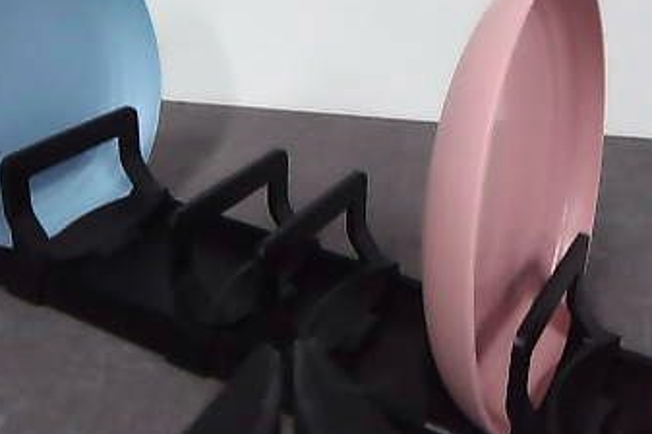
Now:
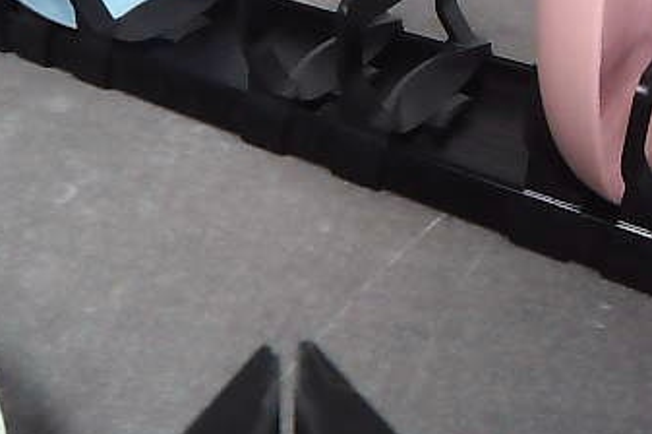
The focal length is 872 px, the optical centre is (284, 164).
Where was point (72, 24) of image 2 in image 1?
[8, 244]
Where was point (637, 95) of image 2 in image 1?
[515, 347]
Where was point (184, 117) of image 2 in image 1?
[113, 336]
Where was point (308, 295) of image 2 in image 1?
out of view
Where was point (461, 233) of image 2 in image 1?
out of view
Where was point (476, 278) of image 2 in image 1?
out of view
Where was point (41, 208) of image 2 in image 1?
out of view
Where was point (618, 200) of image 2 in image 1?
out of view
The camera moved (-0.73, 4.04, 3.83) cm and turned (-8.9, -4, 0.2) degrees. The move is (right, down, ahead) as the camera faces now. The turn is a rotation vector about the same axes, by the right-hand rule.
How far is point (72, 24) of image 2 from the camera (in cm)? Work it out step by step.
Match in image 1: (8, 244)
Lens distortion: small
With the camera's turn undone = (8, 244) rotated by (8.9, 4, -0.2) degrees = (74, 109)
Disparity in y = 109 - 24 = 85 px
Pixels from centre = 109 - 164 = -55 px
Depth = (focal length * move down - pixels from centre * move ahead) / disparity = (872 * 4.04 - (-55) * 3.83) / 85 = (3522.88 - (-210.65)) / 85 = 3733.53 / 85 = 43.9 cm
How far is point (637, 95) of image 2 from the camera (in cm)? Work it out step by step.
Match in image 1: (515, 347)
Lens distortion: small
With the camera's turn undone = (515, 347) rotated by (8.9, 4, -0.2) degrees = (577, 210)
Disparity in y = 210 - 95 = 115 px
Pixels from centre = 210 - 164 = 46 px
Depth = (focal length * move down - pixels from centre * move ahead) / disparity = (872 * 4.04 - 46 * 3.83) / 115 = (3522.88 - 176.18) / 115 = 3346.7 / 115 = 29.1 cm
